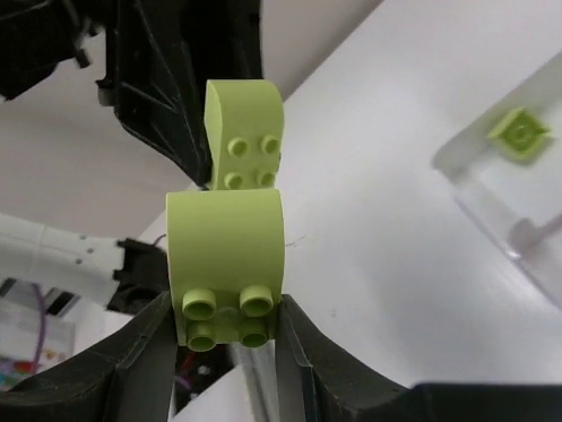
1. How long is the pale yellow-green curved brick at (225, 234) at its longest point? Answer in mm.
about 45mm
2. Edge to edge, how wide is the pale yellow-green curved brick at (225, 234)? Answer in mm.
about 31mm
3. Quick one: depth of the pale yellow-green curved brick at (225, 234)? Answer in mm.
about 119mm
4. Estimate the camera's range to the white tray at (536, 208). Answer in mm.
about 351mm
